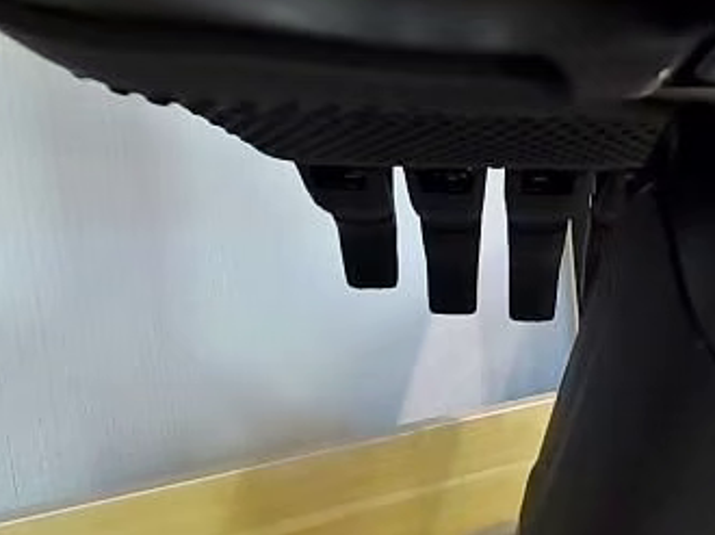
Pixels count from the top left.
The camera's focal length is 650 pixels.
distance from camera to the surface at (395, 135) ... 8.2 centimeters
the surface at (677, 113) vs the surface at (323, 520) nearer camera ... the surface at (677, 113)
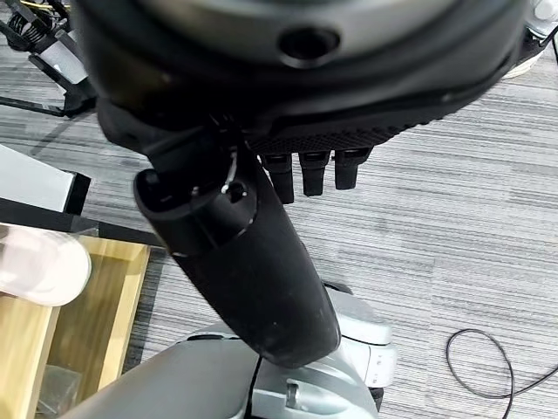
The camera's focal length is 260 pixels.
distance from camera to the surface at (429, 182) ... 64.8 centimeters
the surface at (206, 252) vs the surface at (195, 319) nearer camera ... the surface at (206, 252)
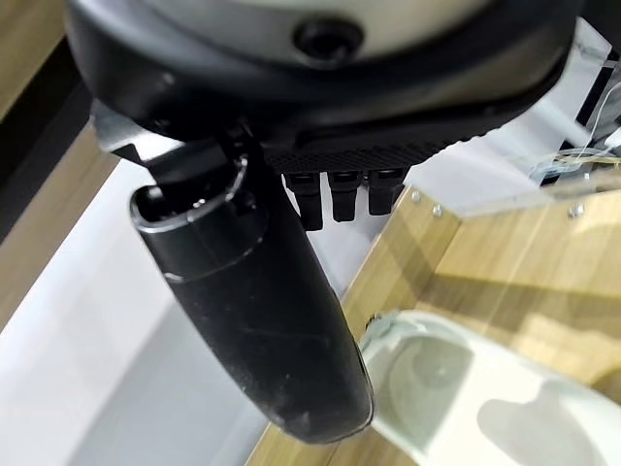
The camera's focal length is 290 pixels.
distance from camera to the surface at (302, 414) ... 8.4 centimeters
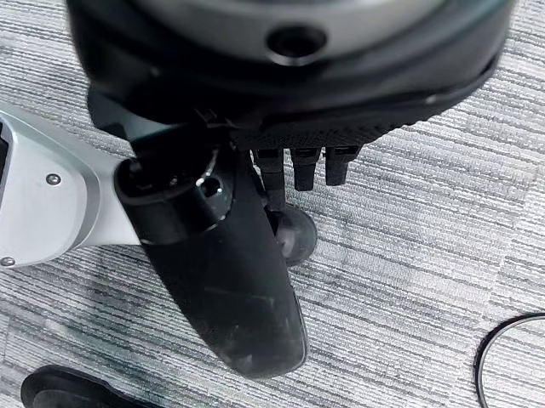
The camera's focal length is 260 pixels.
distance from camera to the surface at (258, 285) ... 7.7 centimeters
